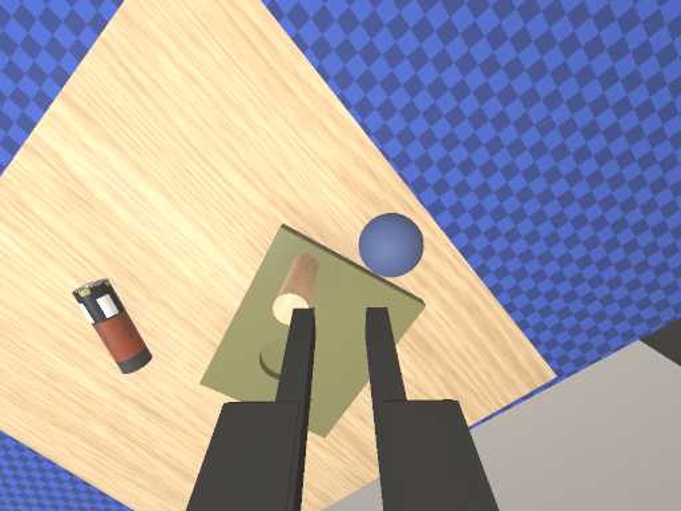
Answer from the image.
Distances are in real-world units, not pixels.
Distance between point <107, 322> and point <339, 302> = 16.3 centimeters
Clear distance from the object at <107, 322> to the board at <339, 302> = 4.1 centimeters
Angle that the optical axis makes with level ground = 71 degrees
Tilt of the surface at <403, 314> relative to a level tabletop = 0 degrees
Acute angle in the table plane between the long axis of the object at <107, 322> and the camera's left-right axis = 75 degrees
